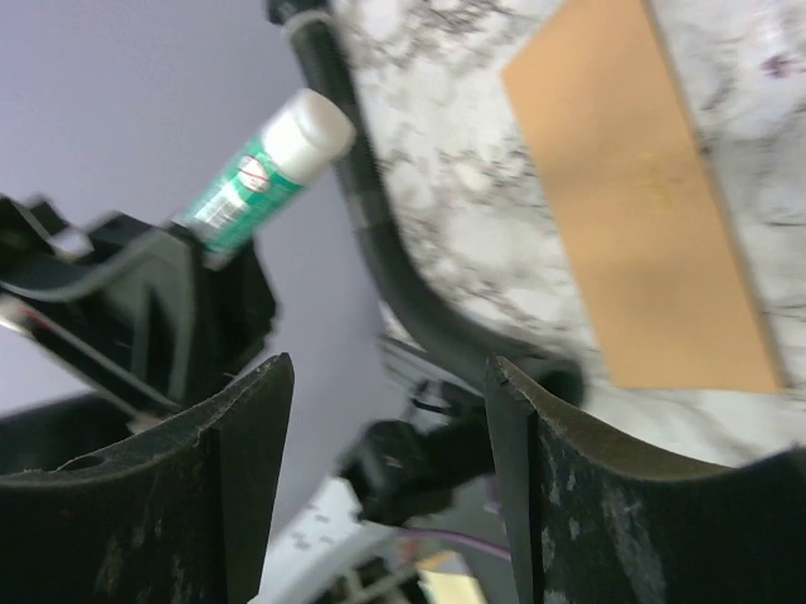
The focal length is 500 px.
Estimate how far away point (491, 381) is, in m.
0.143
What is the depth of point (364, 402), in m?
0.756
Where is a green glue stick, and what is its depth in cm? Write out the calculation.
Position in the image: (309, 132)
Edges: (240, 150), (287, 201)
Span in pixels = √((287 - 240)² + (201 - 150)²) = 69 px
Actual span ≈ 1.8 cm
Depth = focal length · actual span / span in pixels = 500 · 1.8 / 69 = 13.0 cm
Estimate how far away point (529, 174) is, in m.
0.332
